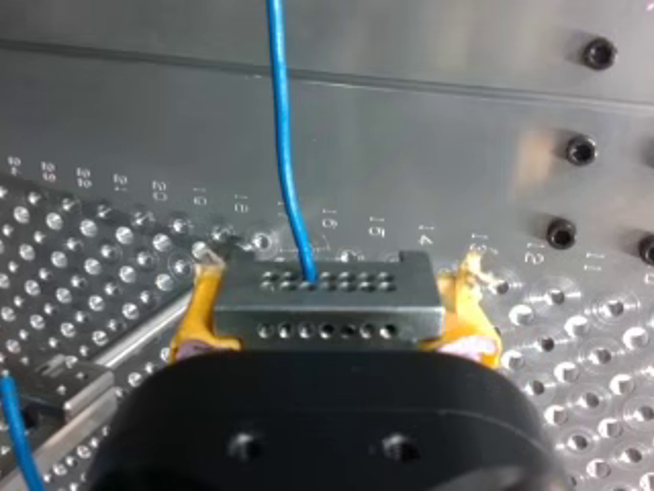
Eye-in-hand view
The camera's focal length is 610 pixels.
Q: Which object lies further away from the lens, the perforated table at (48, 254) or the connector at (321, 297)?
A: The perforated table, I'd say.
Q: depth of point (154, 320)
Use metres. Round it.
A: Approximately 0.21 m.
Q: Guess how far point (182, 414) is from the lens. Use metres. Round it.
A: Somewhere near 0.08 m.
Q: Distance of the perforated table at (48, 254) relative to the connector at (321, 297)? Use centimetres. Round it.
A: That's roughly 24 cm.
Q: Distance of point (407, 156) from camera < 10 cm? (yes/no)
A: No.
